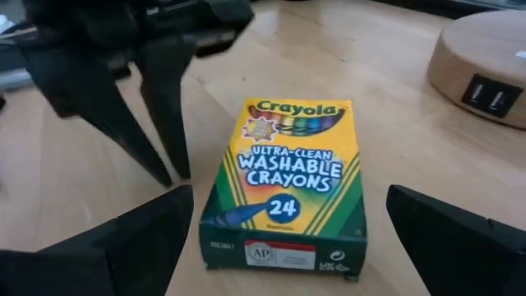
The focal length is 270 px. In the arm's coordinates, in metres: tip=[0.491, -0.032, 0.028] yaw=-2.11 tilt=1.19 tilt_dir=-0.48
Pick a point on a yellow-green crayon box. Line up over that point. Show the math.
Yellow-green crayon box: pixel (283, 217)
Going straight down, the gripper lands at: (291, 210)
Offset right in the picture: about -0.004 m
Offset up in the picture: about -0.003 m
Picture right, in the arm's axes = (cos(yaw), sin(yaw)) = (cos(-2.11), sin(-2.11)) = (-0.513, -0.858)
Picture up, in the arm's axes = (-sin(yaw), cos(yaw)) = (0.858, -0.513)
Move = offset right * picture right + offset up * picture up = -0.004 * (-0.513, -0.858) + (-0.003) * (0.858, -0.513) = (-0.001, 0.005) m
Goal = tip + move = (0.491, -0.032) + (-0.001, 0.005) = (0.490, -0.027) m
Distance to move = sqrt((-0.001)^2 + 0.005^2) = 0.005 m
Lined up to begin with (within 0.02 m)? 0.005 < 0.02, so yes
